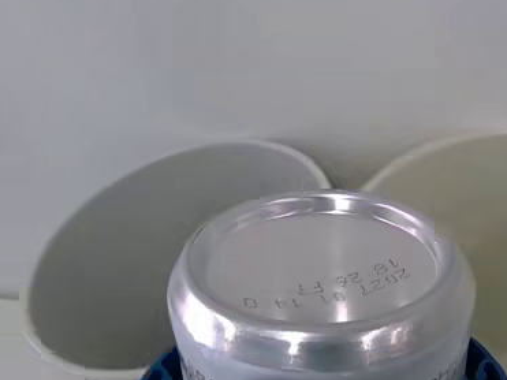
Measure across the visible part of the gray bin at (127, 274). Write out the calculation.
Real size ~ 19.0 cm
Edges: (50, 361), (255, 141)
Apparent size = sqrt((255 - 50)**2 + (361 - 141)**2) = 301 px
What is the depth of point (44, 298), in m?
0.331
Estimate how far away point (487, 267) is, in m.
0.402
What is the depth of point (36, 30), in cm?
38.5
